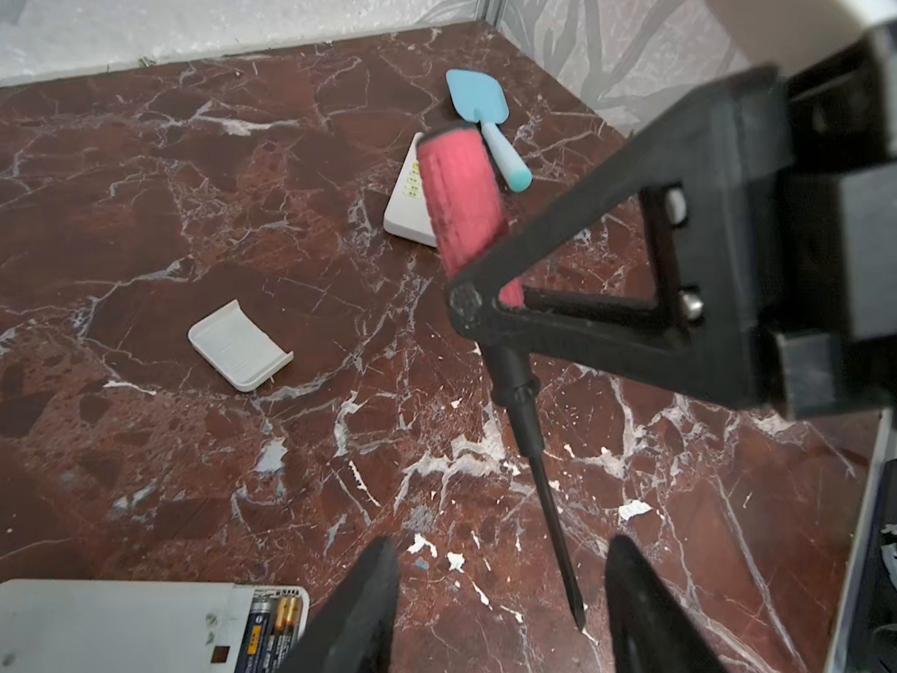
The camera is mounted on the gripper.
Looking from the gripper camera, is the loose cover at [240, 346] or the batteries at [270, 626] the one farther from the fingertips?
the loose cover
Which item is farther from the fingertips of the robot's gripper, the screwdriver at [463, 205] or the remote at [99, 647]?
the remote
